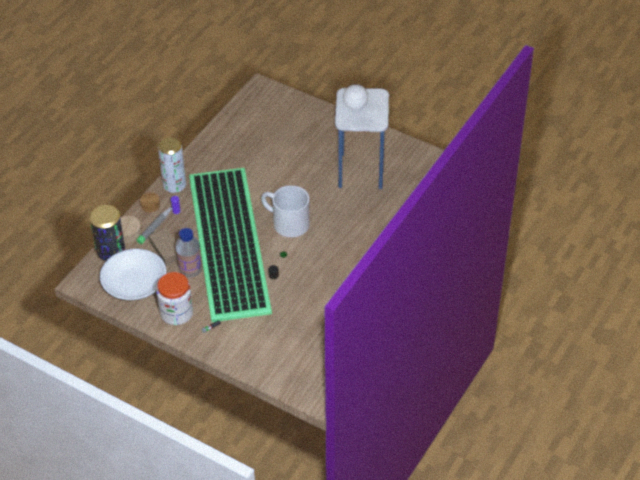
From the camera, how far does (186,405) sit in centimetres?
378.7

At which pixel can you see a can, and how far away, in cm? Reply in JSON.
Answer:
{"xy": [107, 231], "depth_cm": 315.6}

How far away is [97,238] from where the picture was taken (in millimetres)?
3179

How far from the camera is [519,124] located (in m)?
3.243

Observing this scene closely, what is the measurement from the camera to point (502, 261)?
3.603 meters

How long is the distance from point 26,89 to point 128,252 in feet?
5.068

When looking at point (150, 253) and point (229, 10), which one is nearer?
point (150, 253)

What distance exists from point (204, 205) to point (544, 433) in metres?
1.088

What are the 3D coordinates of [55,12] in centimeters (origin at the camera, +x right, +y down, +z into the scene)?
(-87.6, -75.3, 483.4)

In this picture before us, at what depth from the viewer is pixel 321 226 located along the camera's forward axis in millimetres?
3299

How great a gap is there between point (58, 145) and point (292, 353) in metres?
1.631

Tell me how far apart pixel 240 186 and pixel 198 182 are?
98 millimetres

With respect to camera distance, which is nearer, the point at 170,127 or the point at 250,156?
the point at 250,156

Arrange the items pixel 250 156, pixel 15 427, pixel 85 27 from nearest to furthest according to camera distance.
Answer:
pixel 15 427
pixel 250 156
pixel 85 27

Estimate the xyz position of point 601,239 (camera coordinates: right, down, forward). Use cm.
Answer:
(80.1, -0.1, 415.3)

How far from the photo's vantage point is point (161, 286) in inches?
120.29

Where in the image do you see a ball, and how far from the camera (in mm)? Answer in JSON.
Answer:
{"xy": [355, 97], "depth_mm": 3214}

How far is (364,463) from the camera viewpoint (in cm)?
322.0

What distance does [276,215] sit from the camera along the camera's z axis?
3.248 metres
